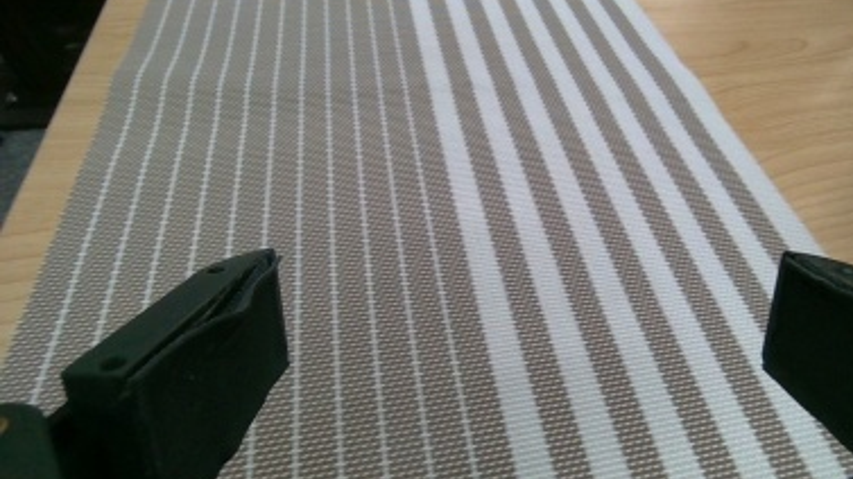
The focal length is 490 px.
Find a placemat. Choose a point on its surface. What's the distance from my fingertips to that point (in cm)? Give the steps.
Where the fingertips would meet: pixel (520, 271), depth ~ 11.4 cm
Placemat: pixel (487, 220), depth ~ 20.4 cm
Forward = object depth - fingertip depth = 20.4 - 11.4 = 9.0 cm
Right of the fingertips ~ -0.6 cm
Down from the fingertips ~ -1.5 cm
Distance = sqrt(forward**2 + right**2 + down**2) = sqrt(9.0**2 + (-0.6)**2 + (-1.5)**2) = 9.1 cm
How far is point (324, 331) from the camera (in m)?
0.169
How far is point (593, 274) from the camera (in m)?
0.191
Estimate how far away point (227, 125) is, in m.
0.227
